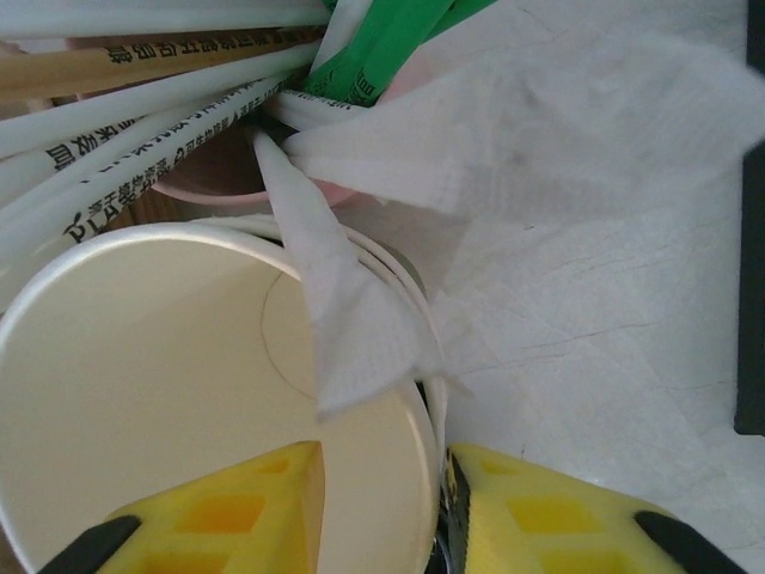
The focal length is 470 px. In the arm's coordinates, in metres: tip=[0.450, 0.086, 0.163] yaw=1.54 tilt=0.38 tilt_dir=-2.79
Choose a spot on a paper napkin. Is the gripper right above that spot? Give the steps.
Paper napkin: at (360, 336)
Spot straight below the gripper: (426, 326)
Error right in the picture ~ -0.002 m
Error up in the picture ~ 0.028 m (measured in the arm's xy plane; from this camera angle, the point appears below the landing spot)
Picture right, in the arm's axes = (cos(yaw), sin(yaw)) = (cos(1.54), sin(1.54)) = (0.031, 1.000)
Picture up, in the arm's axes = (-sin(yaw), cos(yaw)) = (-1.000, 0.031)
Move = error right * picture right + error up * picture up = -0.002 * (0.031, 1.000) + 0.028 * (-1.000, 0.031) = (-0.028, -0.001) m
Goal = tip + move = (0.450, 0.086) + (-0.028, -0.001) = (0.422, 0.085) m
Length of the move = sqrt((-0.028)**2 + (-0.001)**2) = 0.028 m
Lined up (within 0.02 m)? 0.028 >= 0.02, so no
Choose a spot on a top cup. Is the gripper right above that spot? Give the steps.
Top cup: at (157, 360)
Spot straight below the gripper: (426, 326)
Error right in the picture ~ -0.069 m
Error up in the picture ~ 0.012 m (measured in the arm's xy plane; from this camera angle, the point appears below the landing spot)
Picture right, in the arm's axes = (cos(yaw), sin(yaw)) = (cos(1.54), sin(1.54)) = (0.031, 1.000)
Picture up, in the arm's axes = (-sin(yaw), cos(yaw)) = (-1.000, 0.031)
Move = error right * picture right + error up * picture up = -0.069 * (0.031, 1.000) + 0.012 * (-1.000, 0.031) = (-0.014, -0.069) m
Goal = tip + move = (0.450, 0.086) + (-0.014, -0.069) = (0.436, 0.017) m
Length of the move = sqrt((-0.014)**2 + (-0.069)**2) = 0.070 m
Lined up (within 0.02 m)? 0.070 >= 0.02, so no
